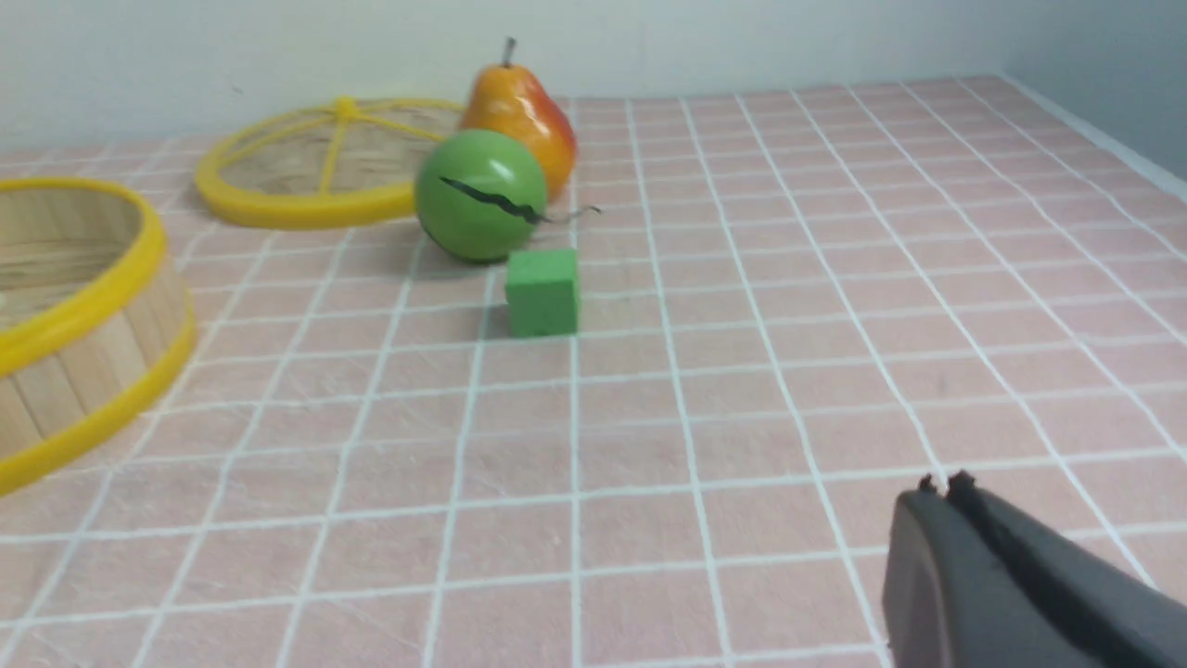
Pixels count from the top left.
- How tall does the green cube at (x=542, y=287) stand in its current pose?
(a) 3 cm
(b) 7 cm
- a
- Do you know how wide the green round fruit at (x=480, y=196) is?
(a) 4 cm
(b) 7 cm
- b
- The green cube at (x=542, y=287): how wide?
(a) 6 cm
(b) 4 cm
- b
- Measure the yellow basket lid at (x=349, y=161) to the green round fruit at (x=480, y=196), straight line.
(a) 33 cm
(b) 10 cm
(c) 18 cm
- c
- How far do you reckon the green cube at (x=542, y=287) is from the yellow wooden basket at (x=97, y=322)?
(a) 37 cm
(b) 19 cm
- b
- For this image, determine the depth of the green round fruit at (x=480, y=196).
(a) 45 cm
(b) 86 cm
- a
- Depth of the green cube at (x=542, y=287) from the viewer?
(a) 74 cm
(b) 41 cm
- b
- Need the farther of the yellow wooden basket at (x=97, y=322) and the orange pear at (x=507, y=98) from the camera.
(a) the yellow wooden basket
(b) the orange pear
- b
